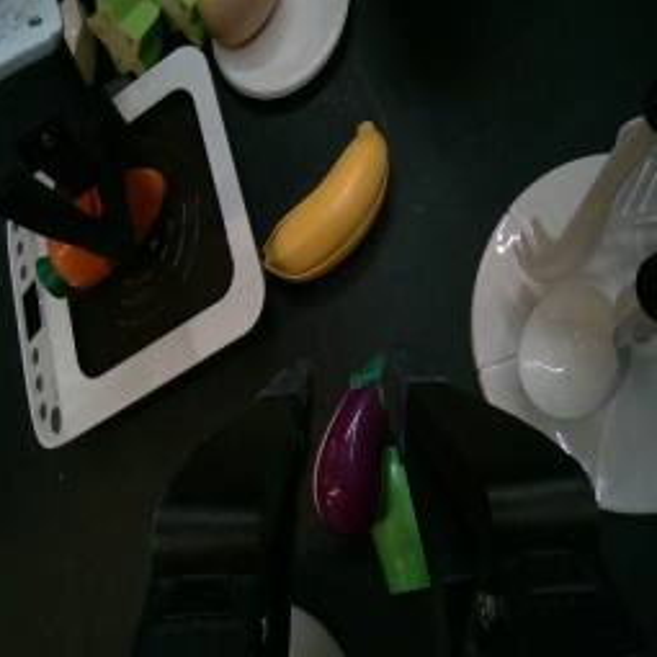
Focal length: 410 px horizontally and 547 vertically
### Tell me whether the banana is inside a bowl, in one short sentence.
No, the banana is not inside a bowl.

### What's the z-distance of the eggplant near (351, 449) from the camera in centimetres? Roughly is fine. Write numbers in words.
twenty centimetres

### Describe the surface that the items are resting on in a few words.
A dark, flat tabletop

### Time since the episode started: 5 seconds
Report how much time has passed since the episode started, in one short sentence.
5 seconds have passed since the episode started.

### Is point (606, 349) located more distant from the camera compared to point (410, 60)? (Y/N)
N

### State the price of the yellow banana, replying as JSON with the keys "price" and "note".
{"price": null, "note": "The price can't be told from the photo."}

